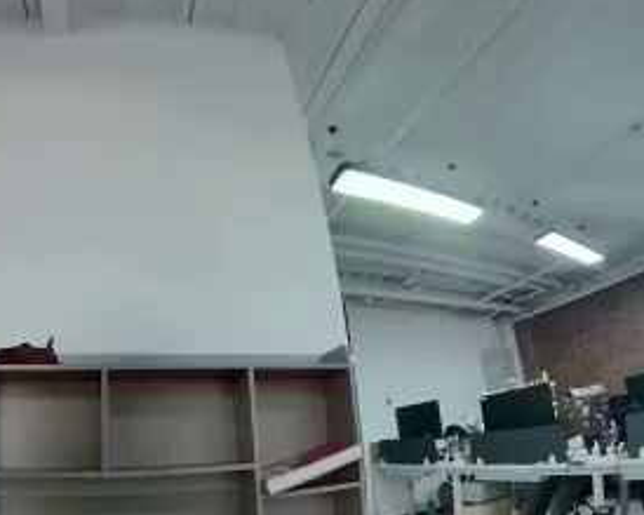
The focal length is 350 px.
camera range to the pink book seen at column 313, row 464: 0.65 m
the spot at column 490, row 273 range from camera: 4.29 m
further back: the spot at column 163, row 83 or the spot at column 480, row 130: the spot at column 480, row 130
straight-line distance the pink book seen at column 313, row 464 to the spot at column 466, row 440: 2.89 m
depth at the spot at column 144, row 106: 1.13 m
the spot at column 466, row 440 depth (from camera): 2.94 m
